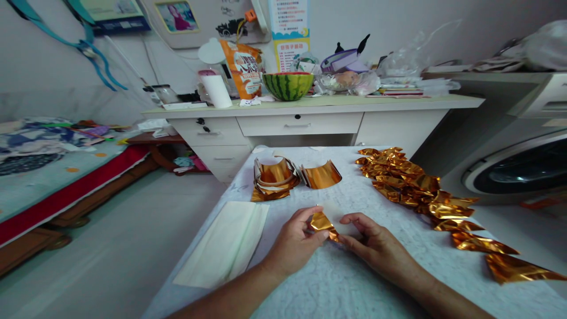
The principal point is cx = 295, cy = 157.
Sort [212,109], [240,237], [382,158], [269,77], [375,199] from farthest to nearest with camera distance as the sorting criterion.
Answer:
[212,109] > [269,77] > [382,158] > [375,199] > [240,237]

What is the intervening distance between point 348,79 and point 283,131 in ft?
1.239

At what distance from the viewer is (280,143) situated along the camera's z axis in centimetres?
110.2

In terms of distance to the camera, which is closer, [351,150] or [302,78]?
[302,78]

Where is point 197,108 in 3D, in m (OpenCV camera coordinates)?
(-0.391, -0.261, 0.550)

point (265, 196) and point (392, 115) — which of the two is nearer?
point (265, 196)

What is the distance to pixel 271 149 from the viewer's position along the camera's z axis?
614 millimetres

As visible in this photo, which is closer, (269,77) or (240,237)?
(240,237)

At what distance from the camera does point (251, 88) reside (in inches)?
26.59

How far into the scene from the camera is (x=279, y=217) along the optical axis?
0.329 meters

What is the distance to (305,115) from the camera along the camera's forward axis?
21.28 inches

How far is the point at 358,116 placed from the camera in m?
0.529

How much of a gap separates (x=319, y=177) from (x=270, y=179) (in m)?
0.149

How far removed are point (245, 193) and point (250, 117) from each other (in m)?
0.385

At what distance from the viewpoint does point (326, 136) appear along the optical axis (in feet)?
3.569

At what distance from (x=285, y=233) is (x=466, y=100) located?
767 mm

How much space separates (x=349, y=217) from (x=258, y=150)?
1.607 feet

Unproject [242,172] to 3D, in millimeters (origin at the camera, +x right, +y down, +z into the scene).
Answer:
(-184, 69, 482)

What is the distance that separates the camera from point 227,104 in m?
0.535

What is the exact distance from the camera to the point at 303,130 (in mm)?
590

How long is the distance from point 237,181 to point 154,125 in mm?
1164

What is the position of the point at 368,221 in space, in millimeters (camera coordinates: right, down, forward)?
(123, 143, 232)

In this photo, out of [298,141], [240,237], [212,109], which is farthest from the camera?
[298,141]
